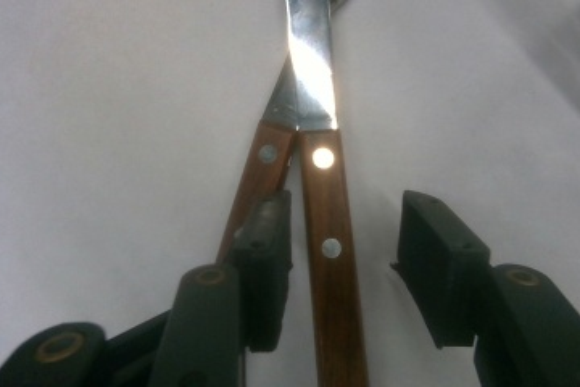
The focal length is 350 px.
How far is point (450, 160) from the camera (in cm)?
12.0
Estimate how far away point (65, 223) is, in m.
0.124
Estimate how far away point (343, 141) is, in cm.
12.1
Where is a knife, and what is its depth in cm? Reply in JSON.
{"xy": [337, 326], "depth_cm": 10.8}
